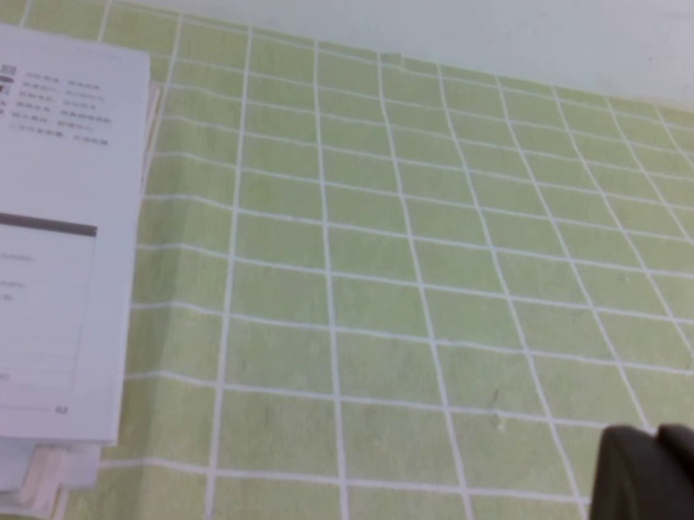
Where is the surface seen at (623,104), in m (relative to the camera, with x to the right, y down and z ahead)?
(0.231, -0.130, 0.621)

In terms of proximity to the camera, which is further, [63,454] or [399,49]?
[399,49]

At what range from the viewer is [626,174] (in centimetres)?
52.9

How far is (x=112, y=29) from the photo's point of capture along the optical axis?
50.9 cm

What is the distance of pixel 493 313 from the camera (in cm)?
37.9

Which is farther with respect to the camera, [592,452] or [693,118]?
[693,118]

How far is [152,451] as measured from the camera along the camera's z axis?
10.63 inches

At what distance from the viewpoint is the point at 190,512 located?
0.839ft

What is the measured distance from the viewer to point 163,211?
1.239ft

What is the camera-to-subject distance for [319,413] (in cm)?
30.3

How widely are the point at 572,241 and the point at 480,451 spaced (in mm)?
186

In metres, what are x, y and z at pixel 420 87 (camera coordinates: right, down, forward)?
(0.055, -0.129, 0.555)

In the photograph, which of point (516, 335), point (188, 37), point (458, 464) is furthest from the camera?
point (188, 37)

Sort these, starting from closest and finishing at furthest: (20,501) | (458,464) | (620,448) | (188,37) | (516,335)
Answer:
1. (620,448)
2. (20,501)
3. (458,464)
4. (516,335)
5. (188,37)

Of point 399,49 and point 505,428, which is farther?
point 399,49

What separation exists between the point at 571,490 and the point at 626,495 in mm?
223

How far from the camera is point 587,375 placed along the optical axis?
0.360m

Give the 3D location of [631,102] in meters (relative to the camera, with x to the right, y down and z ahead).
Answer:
(0.241, -0.133, 0.631)

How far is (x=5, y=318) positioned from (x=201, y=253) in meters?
0.096

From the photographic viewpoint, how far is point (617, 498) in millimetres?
104

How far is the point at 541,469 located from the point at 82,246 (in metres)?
0.222

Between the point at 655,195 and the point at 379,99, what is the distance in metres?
0.204

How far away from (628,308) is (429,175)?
144mm
